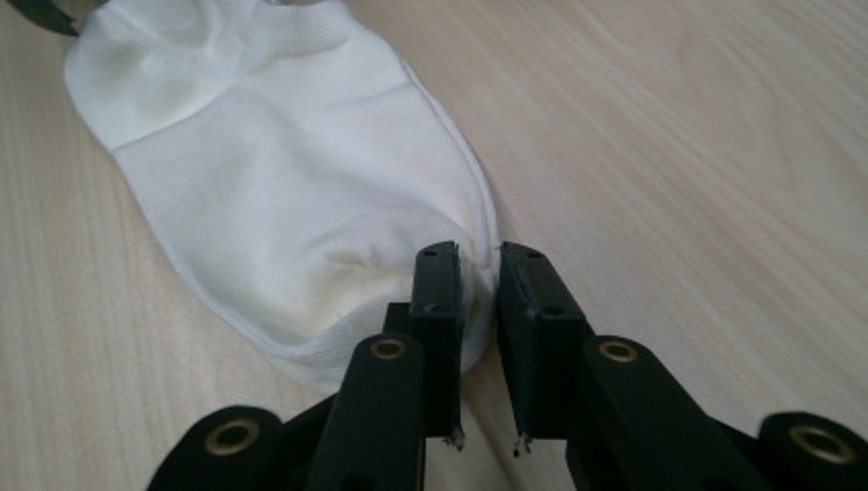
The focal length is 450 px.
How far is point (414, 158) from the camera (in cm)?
10.6
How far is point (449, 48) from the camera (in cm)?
15.8
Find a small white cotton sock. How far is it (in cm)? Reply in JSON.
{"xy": [275, 131], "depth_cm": 11.5}
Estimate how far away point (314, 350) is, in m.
0.089
